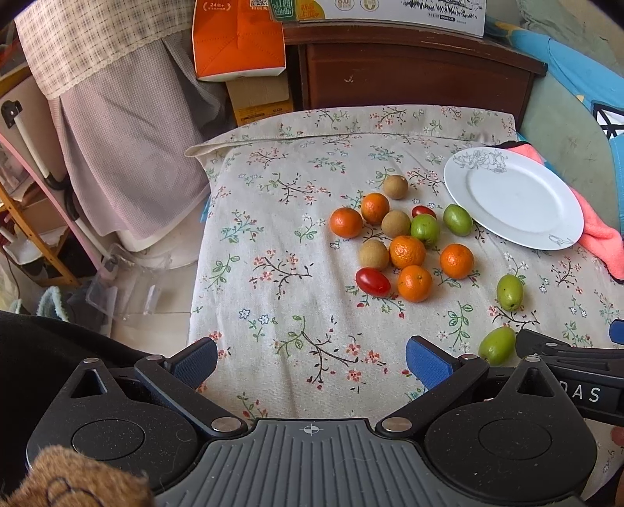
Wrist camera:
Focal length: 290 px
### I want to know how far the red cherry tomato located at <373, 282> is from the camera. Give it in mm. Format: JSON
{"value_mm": 233}

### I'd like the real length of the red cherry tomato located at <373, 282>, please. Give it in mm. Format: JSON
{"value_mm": 31}

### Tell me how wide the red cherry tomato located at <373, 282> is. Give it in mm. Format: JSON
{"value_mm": 20}

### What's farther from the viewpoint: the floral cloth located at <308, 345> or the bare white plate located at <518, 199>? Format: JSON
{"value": "bare white plate"}

